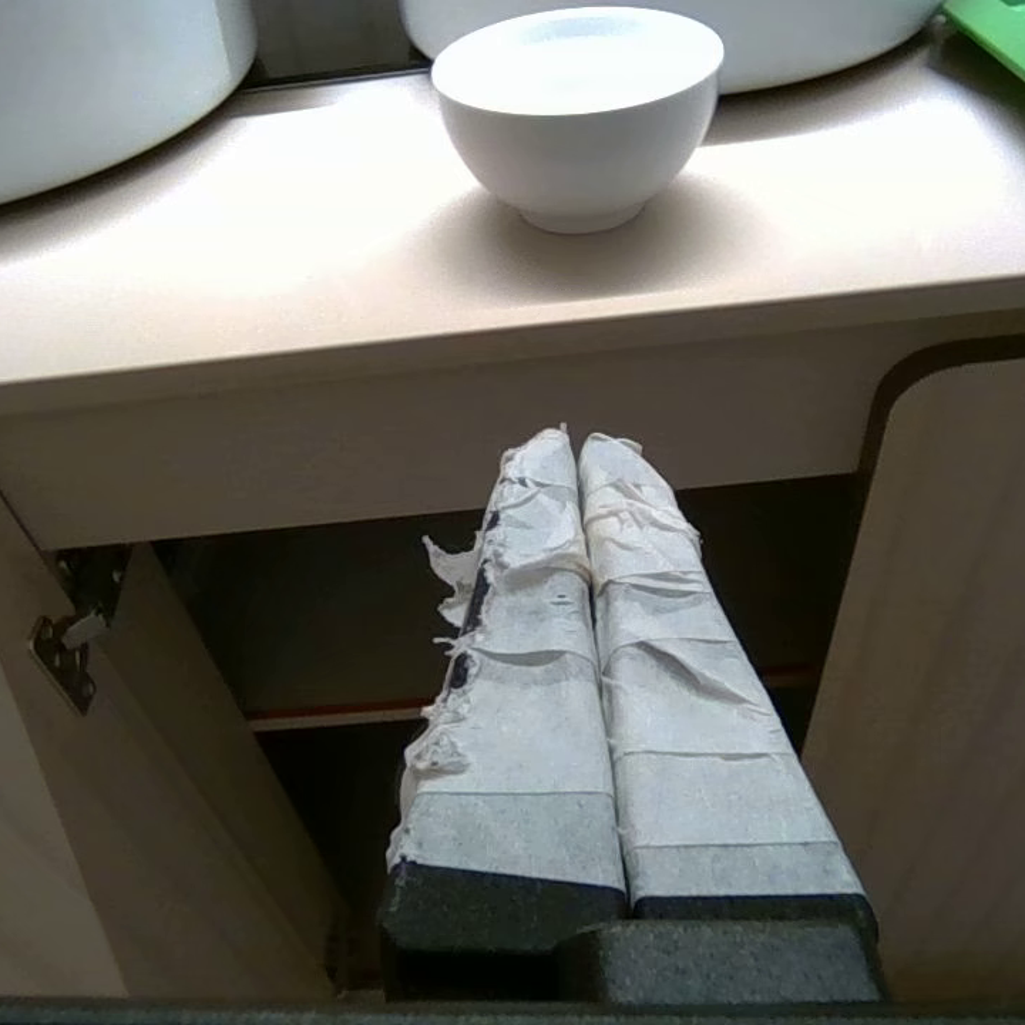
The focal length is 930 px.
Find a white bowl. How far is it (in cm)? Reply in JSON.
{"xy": [588, 54], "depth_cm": 39.4}
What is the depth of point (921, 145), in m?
0.408
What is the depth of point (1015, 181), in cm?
38.1
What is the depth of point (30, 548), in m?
0.427
